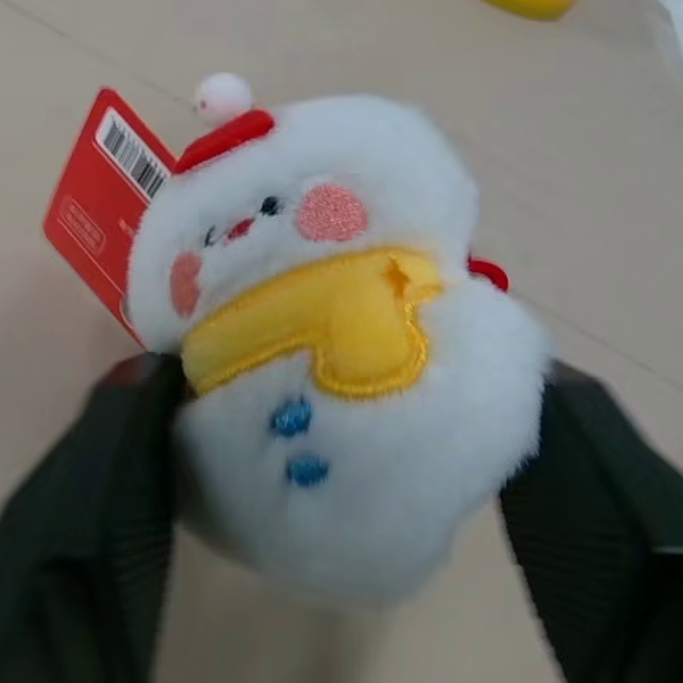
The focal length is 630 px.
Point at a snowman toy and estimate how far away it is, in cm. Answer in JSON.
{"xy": [365, 376], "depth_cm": 7.2}
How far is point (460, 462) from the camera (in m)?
0.07
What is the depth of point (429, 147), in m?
0.09
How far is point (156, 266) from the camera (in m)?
0.10
